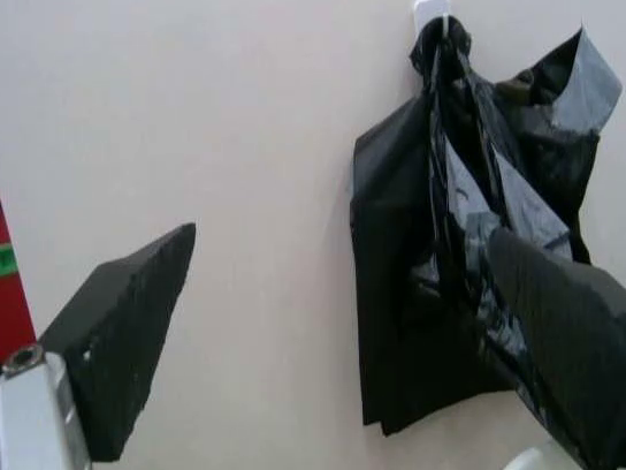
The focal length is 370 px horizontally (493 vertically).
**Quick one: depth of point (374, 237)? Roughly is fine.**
0.49 m.

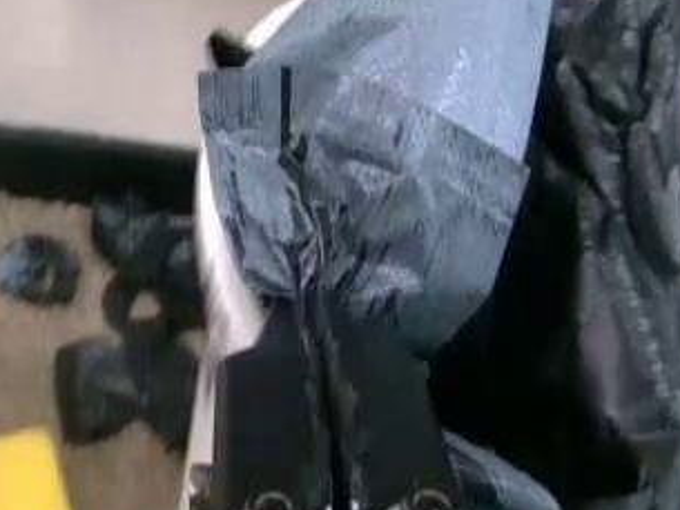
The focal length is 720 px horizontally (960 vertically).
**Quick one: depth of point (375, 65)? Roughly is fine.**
0.13 m.

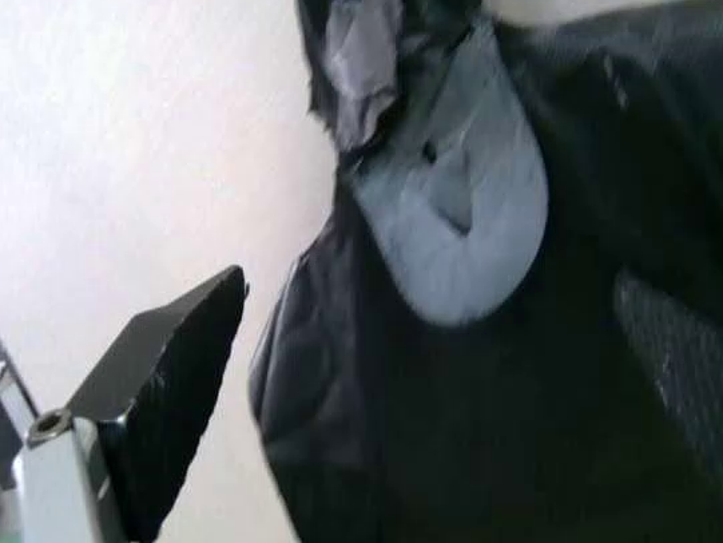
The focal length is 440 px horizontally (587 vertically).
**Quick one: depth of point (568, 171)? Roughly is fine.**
0.13 m.

